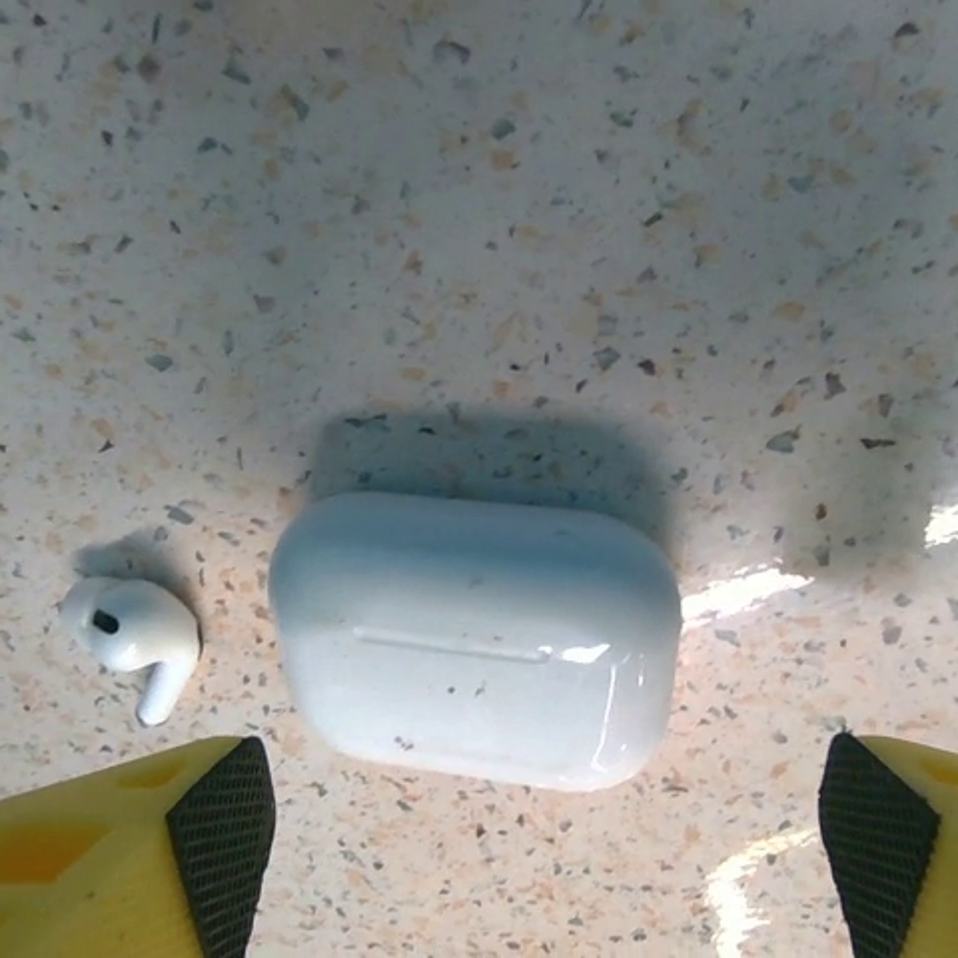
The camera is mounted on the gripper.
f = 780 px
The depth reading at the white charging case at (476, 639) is 4.1 inches.
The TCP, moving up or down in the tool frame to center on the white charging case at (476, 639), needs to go 0.3 inches up.
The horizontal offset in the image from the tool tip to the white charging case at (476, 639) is 0.4 inches to the left.
